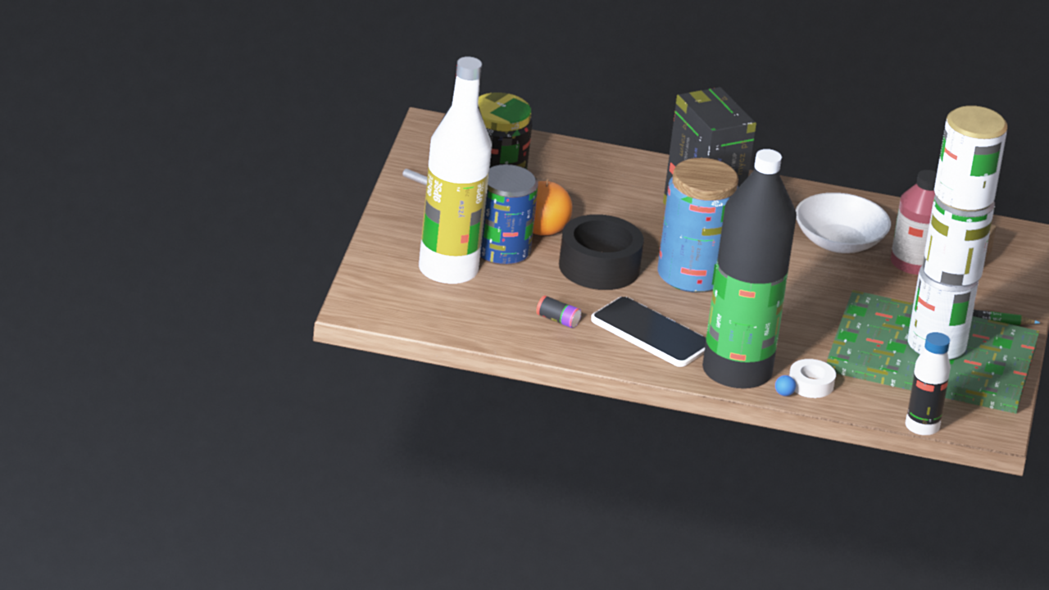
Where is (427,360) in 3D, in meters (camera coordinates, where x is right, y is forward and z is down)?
(-0.121, 5.443, 0.081)

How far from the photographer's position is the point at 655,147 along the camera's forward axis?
7101 mm

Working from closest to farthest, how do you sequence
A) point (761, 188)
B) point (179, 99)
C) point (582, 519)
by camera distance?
point (761, 188) → point (582, 519) → point (179, 99)

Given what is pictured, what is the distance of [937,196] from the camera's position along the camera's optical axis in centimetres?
536.4

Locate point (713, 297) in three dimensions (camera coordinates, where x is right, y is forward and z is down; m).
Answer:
(0.232, 5.382, 0.003)

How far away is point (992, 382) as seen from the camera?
17.851ft

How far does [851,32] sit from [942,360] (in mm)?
2228

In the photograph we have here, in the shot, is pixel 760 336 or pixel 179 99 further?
pixel 179 99

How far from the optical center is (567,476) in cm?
631.0

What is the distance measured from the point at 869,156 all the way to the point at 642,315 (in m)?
1.700

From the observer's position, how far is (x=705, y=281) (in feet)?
18.276

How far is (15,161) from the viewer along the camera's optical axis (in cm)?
688.0

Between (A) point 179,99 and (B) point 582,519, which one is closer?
(B) point 582,519

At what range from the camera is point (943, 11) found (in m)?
7.573

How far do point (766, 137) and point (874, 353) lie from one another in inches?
67.84

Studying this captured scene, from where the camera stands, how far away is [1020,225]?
19.017 ft

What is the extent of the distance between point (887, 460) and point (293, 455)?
87.4 cm
